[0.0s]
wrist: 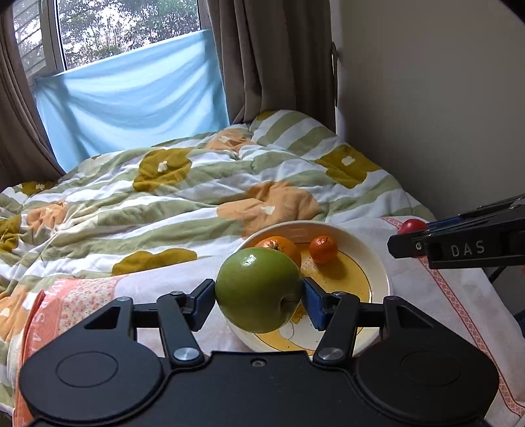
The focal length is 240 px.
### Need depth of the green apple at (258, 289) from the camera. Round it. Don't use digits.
Twelve centimetres

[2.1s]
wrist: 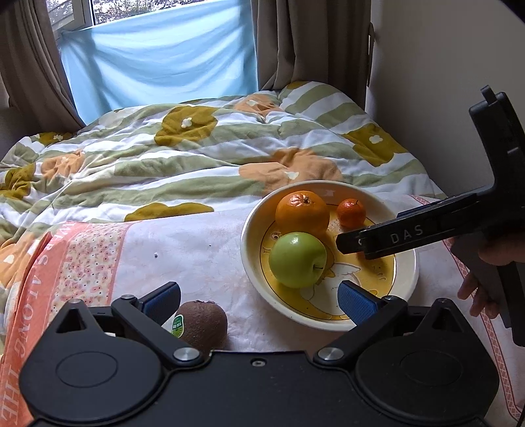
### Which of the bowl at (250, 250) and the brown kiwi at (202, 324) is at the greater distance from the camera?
The bowl

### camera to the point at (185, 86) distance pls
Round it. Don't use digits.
One hundred eighteen centimetres

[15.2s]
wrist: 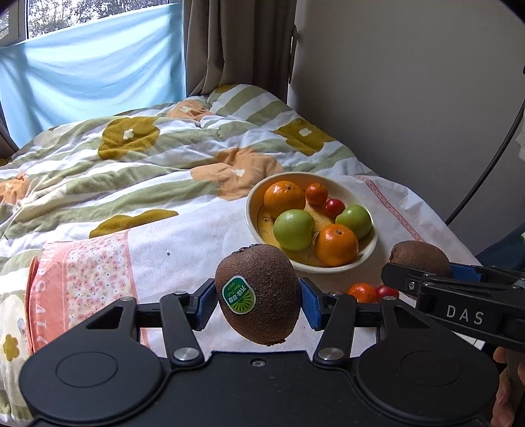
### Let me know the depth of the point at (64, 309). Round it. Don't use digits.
Twenty-three centimetres

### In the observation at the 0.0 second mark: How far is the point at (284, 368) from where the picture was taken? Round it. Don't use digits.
Six centimetres

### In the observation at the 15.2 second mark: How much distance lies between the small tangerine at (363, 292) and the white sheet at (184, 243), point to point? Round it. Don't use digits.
Twenty-four centimetres

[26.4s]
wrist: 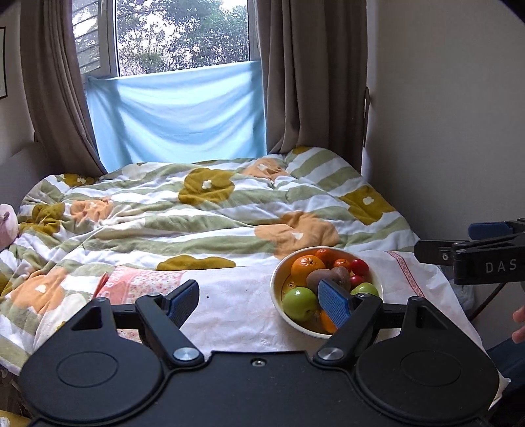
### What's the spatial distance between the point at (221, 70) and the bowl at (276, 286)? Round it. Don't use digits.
One hundred thirty-four centimetres

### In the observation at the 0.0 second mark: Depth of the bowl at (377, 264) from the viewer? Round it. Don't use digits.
Twenty-seven centimetres

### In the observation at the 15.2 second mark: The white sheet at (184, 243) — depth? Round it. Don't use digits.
Thirty-three centimetres

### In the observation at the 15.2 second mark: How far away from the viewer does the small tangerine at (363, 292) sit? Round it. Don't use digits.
Twenty-six centimetres

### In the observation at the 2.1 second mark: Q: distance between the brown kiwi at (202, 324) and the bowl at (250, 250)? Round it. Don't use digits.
Nine centimetres

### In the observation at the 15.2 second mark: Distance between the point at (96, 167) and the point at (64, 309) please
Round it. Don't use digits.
Sixty-three centimetres

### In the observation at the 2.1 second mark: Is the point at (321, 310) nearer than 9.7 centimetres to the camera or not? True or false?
False

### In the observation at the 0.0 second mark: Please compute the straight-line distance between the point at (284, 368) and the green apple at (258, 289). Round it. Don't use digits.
Seven centimetres

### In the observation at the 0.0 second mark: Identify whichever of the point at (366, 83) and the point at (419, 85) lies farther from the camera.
The point at (366, 83)

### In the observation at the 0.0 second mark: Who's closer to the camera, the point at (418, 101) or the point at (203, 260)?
The point at (203, 260)

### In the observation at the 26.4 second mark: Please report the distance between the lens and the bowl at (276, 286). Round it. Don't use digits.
Forty centimetres

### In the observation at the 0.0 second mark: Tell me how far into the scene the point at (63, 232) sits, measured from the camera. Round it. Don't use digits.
Sixty-six centimetres

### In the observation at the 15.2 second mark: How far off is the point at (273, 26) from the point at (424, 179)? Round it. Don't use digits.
One hundred ten centimetres

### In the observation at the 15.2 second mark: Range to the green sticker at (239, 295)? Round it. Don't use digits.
Twelve centimetres

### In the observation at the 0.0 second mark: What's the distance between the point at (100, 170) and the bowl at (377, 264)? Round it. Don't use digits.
One hundred sixteen centimetres

